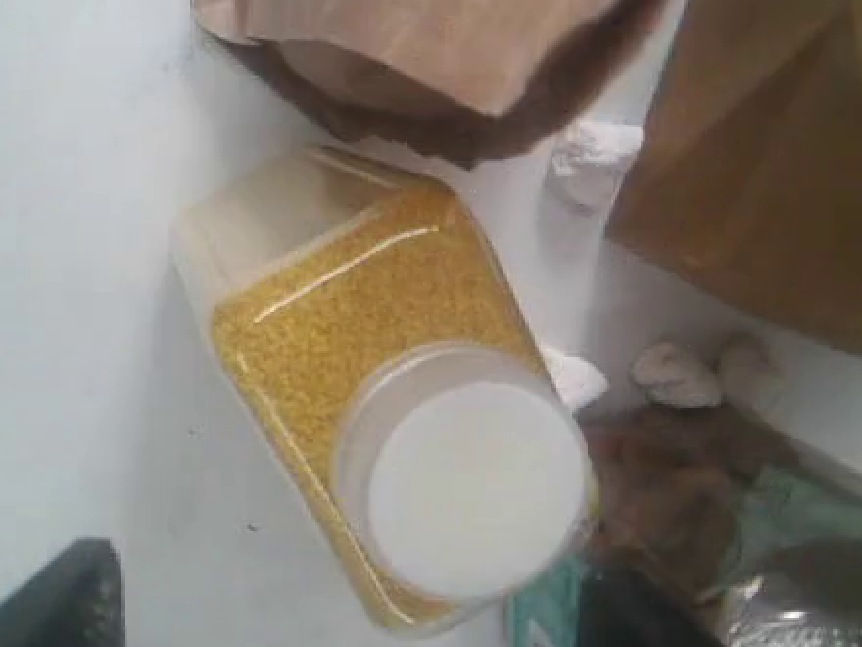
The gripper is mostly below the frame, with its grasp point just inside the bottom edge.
gripper move to the bag seen at <829, 153> (L/R, U/D, F/B): 11.7 cm to the right, 3.7 cm up, 13.8 cm forward.
gripper-frame in-plane fingertip move to the white cap seen at <475, 485>: 1.9 cm to the right, 0.2 cm up.
claw alignment to the pouch seen at <420, 34>: 1.1 cm to the right, 6.7 cm up.
